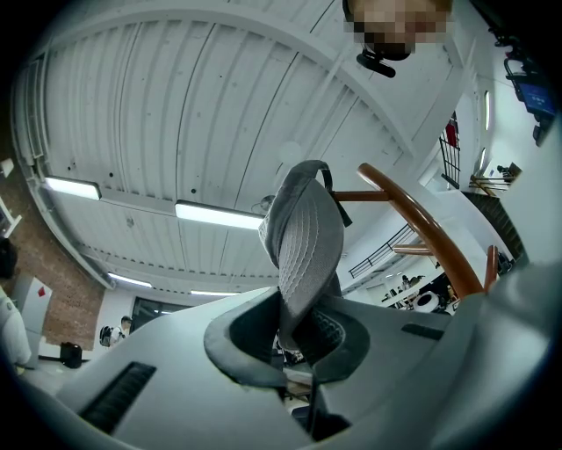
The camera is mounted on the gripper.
| which nearer the spot at x=234, y=258 or the spot at x=262, y=119 | the spot at x=262, y=119 |
| the spot at x=350, y=237 depth estimate | 2.8 m |
| distance from camera to the spot at x=193, y=264 | 2.4 m |
| the spot at x=371, y=206 distance to camera | 2.2 m |
